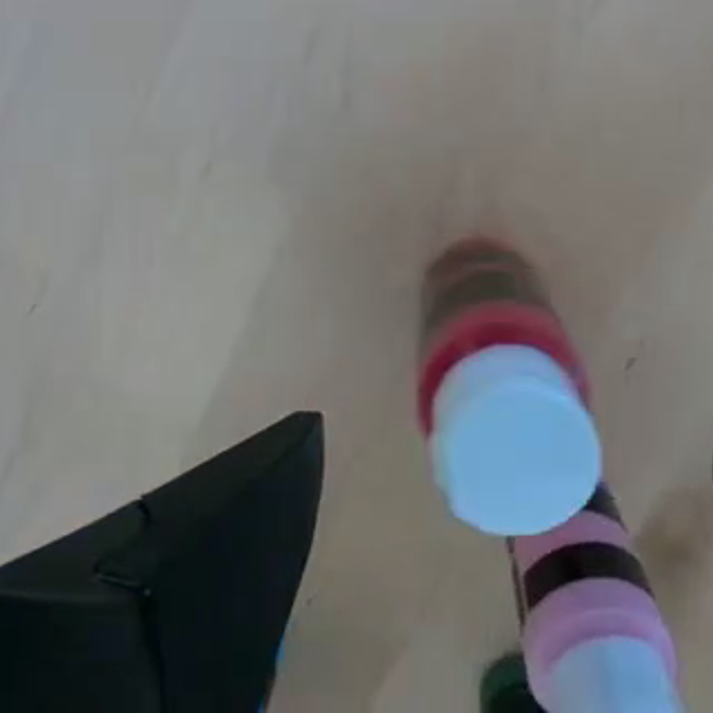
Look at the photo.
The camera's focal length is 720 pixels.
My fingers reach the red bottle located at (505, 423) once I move 0.1 inches to the left, 0.0 inches up and 0.2 inches forward.
